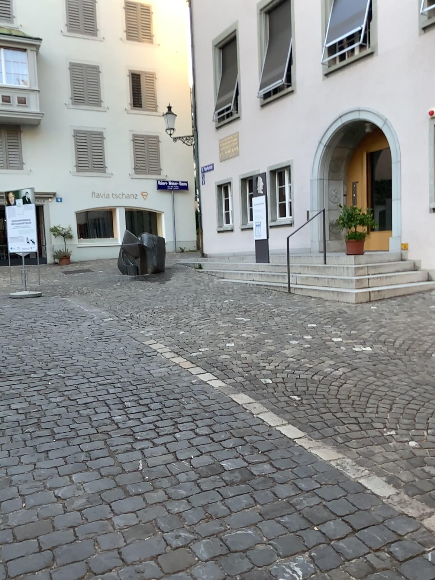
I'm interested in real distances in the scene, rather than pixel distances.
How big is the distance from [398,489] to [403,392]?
1450 mm

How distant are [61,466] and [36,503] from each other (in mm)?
351

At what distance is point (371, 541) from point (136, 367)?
3.02 metres

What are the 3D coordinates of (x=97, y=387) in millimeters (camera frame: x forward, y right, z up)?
(4109, -1017, -886)

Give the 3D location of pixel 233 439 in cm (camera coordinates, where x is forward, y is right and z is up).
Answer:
(310, 11, -100)

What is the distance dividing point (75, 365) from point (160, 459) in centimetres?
225

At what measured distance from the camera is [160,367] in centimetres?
470

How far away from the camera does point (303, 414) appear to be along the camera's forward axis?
139 inches

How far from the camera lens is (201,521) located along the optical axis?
7.31ft

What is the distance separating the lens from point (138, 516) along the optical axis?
227 centimetres

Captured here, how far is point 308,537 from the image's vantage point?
83.3 inches

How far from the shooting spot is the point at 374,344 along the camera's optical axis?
16.2ft

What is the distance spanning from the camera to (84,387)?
13.4 feet

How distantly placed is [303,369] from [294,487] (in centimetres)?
197

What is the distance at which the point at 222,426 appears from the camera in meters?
3.31

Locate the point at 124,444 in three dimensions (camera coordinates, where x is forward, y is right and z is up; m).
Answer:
(3.00, -0.57, -1.00)

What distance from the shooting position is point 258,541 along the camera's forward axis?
6.80ft

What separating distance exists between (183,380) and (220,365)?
451 mm
